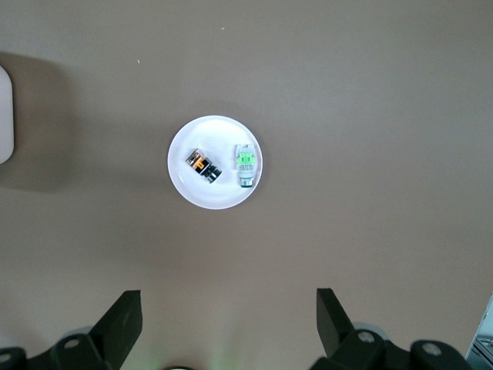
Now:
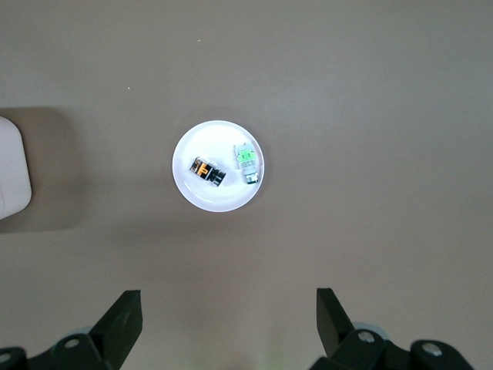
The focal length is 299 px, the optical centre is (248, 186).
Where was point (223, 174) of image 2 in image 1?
[219, 172]
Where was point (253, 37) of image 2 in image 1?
[279, 38]
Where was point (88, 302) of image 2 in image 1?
[56, 269]
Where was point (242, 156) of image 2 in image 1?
[241, 159]
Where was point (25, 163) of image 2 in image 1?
[12, 115]
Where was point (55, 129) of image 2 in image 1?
[51, 87]
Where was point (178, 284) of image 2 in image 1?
[151, 269]
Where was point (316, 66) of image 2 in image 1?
[336, 83]
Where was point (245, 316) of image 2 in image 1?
[211, 311]
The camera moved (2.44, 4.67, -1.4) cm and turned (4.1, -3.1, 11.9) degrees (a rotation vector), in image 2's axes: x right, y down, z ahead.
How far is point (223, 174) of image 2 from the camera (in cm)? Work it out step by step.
Same point in image 1: (219, 172)
Lens distortion: small
Without the rotation = (219, 172) rotated by (-4.1, 3.1, -11.9) degrees = (235, 198)
Parallax in y = 198 - 174 = 24 px
Pixels from centre = 198 - 186 = 12 px
Depth = (focal length * move down - pixels from centre * move ahead) / parallax = (299 * 4.67 - 12 * (-1.4)) / 24 = (1396.33 - (-16.8)) / 24 = 1413.13 / 24 = 58.9 cm
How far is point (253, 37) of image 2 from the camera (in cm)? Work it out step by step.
Same point in image 1: (279, 38)
Lens distortion: small
Without the rotation = (279, 38) rotated by (-4.1, 3.1, -11.9) degrees = (266, 58)
Parallax in y = 58 - 37 = 21 px
Pixels from centre = 58 - 186 = -128 px
Depth = (focal length * move down - pixels from centre * move ahead) / parallax = (299 * 4.67 - (-128) * (-1.4)) / 21 = (1396.33 - 179.2) / 21 = 1217.13 / 21 = 58.0 cm
